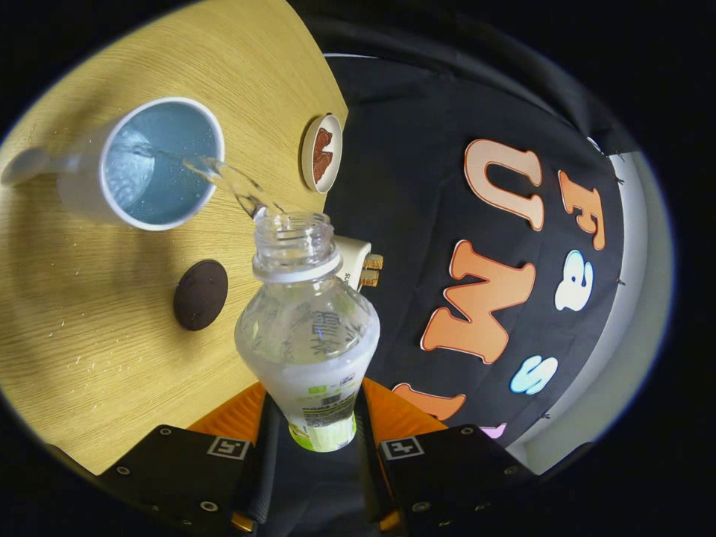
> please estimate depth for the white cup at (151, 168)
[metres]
roughly 0.125 metres
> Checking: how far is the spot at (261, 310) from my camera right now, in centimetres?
roughly 8.1 centimetres
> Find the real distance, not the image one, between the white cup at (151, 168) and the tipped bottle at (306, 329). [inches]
roughly 7.4 inches
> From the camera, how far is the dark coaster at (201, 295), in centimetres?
roughly 26.7 centimetres
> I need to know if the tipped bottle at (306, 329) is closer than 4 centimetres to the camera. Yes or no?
no
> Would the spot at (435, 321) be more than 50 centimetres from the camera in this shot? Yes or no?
yes
